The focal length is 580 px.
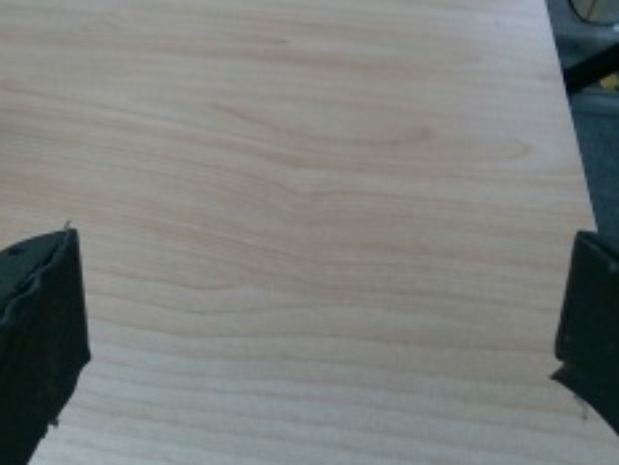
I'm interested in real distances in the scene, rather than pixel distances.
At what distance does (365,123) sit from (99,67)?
0.441 feet

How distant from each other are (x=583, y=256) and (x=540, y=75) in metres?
0.227

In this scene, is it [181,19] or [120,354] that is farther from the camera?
[181,19]

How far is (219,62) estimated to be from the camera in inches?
11.18

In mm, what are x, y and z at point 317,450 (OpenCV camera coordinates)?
(2, 62, 167)

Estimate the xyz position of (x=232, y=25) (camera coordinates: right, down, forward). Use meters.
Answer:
(-0.042, -0.112, 0.307)

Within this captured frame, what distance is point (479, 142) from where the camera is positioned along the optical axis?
0.836 ft

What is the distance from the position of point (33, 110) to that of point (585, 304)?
0.246 m

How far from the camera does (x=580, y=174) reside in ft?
0.803

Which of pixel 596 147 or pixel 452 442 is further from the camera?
pixel 596 147

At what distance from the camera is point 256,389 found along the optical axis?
17.8 cm

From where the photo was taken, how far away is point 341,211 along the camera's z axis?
226mm

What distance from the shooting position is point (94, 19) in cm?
30.6

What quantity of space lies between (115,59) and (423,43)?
0.158 meters

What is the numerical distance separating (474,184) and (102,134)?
0.159m

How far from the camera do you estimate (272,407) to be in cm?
17.4

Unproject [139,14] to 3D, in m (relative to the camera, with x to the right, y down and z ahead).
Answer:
(-0.094, -0.120, 0.310)

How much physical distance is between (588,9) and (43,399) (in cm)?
161.7

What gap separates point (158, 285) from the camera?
0.199 m

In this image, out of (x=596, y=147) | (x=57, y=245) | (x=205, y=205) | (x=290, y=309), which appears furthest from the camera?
(x=596, y=147)

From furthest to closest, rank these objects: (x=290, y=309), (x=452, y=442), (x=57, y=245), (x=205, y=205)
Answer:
(x=205, y=205) → (x=290, y=309) → (x=452, y=442) → (x=57, y=245)

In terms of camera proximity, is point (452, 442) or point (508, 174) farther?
point (508, 174)

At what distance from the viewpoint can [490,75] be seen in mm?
286
